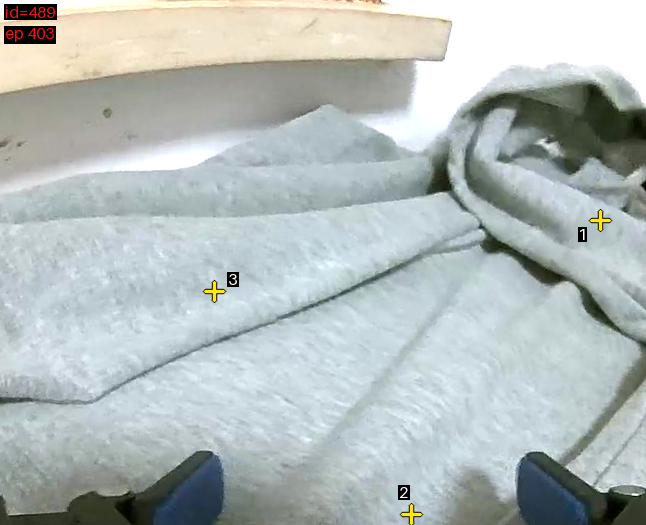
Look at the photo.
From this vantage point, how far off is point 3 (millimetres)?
227 millimetres
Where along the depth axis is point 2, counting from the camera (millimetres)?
153 millimetres
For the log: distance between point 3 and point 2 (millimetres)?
115 millimetres
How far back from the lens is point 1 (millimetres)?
294 millimetres
